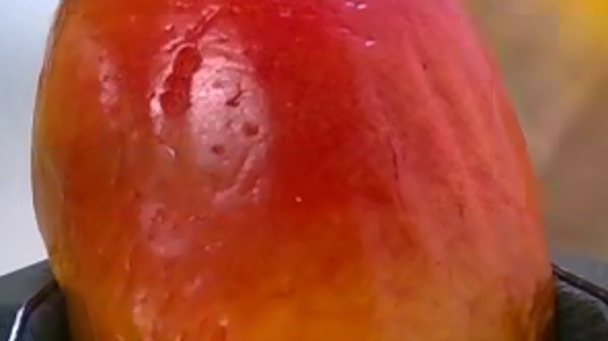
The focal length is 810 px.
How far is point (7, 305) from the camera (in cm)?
7.7
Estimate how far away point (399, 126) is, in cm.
7.3
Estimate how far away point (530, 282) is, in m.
0.076
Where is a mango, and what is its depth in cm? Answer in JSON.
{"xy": [292, 286], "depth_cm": 6.8}
